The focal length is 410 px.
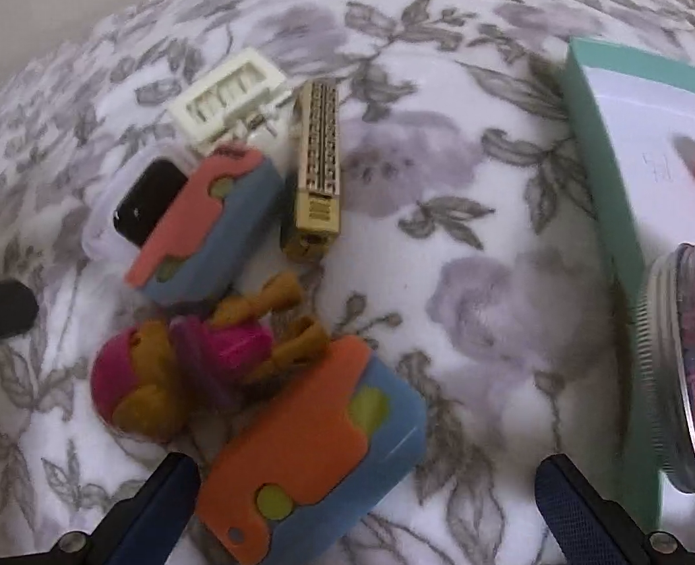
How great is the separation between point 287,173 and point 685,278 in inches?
5.46

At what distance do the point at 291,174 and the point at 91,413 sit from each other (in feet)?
0.421

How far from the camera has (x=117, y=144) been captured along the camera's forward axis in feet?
0.705

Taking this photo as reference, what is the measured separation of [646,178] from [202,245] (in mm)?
177

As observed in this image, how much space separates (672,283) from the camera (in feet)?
0.237

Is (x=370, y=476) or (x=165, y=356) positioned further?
(x=165, y=356)

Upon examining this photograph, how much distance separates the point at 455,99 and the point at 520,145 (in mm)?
38

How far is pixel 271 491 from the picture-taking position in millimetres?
94

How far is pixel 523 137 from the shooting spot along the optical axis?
0.153m

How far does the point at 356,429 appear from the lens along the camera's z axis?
9.4 cm

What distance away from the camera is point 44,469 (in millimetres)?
136

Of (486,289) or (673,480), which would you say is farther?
(486,289)

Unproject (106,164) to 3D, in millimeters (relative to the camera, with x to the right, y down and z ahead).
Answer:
(-146, -76, 209)

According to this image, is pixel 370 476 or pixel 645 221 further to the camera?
pixel 645 221

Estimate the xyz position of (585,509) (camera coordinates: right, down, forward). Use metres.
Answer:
(0.053, 0.049, 0.068)

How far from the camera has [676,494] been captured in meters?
0.084

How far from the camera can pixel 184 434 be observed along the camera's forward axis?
12.9 centimetres

